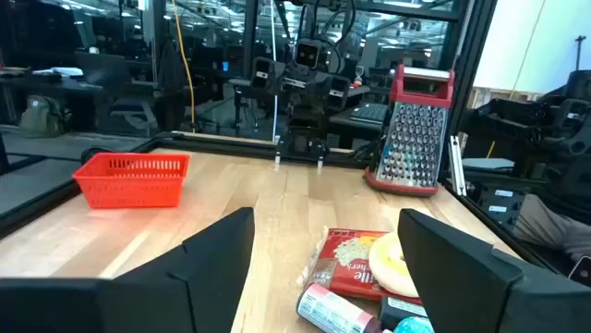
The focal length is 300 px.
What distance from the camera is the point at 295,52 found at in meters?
0.586

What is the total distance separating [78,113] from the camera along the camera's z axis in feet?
10.714

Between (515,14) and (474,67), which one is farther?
(515,14)

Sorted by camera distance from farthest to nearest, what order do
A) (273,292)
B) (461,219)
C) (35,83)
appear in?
(35,83) → (461,219) → (273,292)

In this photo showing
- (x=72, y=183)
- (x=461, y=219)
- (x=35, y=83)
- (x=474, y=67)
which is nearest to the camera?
(x=72, y=183)

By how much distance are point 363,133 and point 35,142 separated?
11.651ft

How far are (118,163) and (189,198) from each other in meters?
0.145

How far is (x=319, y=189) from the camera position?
624mm

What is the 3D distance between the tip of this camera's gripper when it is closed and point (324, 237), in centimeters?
32.0

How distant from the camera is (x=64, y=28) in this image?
276.1 centimetres

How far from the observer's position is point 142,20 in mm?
2876

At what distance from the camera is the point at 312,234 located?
1.496 ft

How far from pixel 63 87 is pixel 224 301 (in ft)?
8.292

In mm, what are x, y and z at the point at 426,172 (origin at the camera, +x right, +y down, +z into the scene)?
(266, 5, 621)

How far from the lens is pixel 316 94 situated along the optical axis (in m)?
0.557

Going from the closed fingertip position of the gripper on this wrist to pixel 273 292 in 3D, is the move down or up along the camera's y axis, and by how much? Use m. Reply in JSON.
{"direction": "down", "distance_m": 0.118}

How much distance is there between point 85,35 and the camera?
111.96 inches

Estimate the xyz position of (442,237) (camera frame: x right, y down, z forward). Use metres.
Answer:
(0.039, 0.018, 0.081)

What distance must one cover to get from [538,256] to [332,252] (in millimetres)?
340

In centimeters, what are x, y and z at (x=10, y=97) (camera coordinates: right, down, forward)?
(-300.8, -75.6, 309.9)

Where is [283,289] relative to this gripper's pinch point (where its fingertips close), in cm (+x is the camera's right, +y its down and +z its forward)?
(-2.7, 11.6, 22.9)

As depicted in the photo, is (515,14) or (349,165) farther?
(515,14)

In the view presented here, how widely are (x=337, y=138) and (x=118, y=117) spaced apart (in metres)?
3.073

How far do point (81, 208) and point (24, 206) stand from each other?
0.065 m

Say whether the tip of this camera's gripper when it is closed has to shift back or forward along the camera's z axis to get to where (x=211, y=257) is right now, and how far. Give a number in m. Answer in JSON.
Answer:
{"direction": "back", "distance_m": 0.040}

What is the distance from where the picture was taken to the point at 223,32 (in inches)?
116.65

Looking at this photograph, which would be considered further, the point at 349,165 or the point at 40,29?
the point at 40,29
